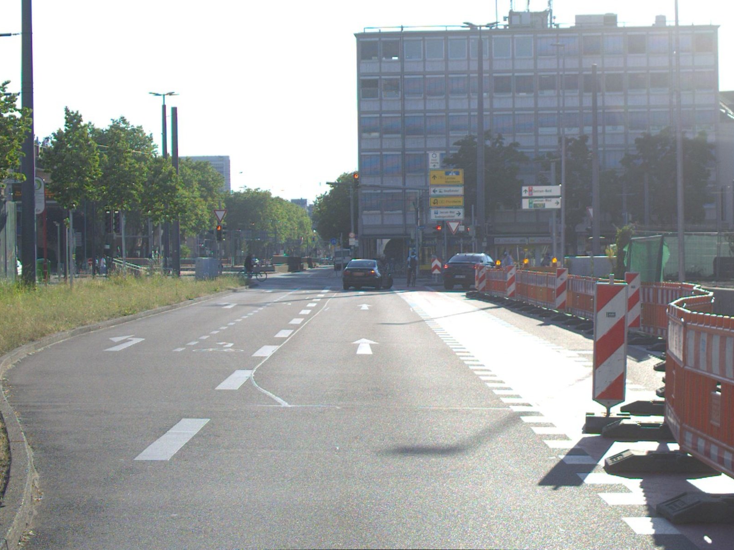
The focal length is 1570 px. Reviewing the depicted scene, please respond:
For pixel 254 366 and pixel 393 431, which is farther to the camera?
pixel 254 366

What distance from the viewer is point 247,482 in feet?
34.6

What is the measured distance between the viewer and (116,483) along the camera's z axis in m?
10.7

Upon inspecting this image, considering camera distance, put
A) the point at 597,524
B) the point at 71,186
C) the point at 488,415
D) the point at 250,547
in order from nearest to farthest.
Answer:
the point at 250,547, the point at 597,524, the point at 488,415, the point at 71,186

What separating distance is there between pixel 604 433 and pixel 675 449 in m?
0.84

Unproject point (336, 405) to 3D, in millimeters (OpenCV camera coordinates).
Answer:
(-313, 1342, 16235)

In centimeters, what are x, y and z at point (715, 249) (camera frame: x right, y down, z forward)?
(1452, -106, 6539)

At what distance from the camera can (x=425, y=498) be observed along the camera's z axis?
33.0 feet

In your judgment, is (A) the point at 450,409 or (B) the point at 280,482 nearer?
(B) the point at 280,482

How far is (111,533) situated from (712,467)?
161 inches

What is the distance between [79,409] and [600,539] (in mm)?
7993

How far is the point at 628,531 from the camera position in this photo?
886 cm

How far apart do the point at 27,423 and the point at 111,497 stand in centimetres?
352

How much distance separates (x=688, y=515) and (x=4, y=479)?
4.18 meters

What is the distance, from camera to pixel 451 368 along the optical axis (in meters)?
21.8

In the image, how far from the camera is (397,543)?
835cm

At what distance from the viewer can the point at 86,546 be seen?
826 cm

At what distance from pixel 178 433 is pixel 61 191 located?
3623cm

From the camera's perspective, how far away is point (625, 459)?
12.0 metres

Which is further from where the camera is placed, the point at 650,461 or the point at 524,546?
the point at 650,461

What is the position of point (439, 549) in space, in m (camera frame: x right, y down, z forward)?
(0.38, 1.44, 8.27)

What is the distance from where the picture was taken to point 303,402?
16442 millimetres

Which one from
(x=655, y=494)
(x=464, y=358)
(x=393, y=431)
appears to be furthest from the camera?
(x=464, y=358)
